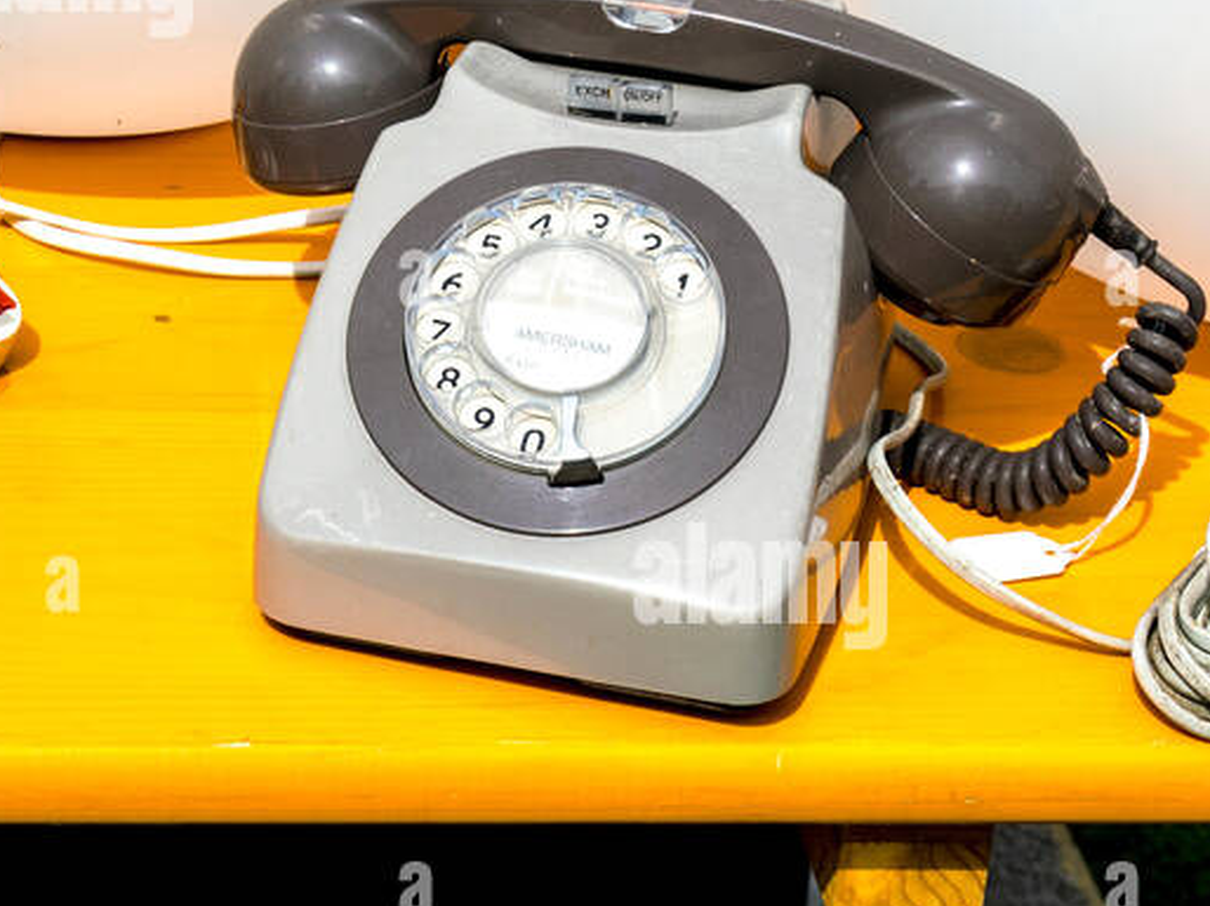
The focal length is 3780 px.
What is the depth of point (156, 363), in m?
1.012
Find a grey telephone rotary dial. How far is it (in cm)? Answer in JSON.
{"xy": [563, 330], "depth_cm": 89.6}
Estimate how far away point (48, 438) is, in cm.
97.6
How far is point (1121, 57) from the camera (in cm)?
91.8
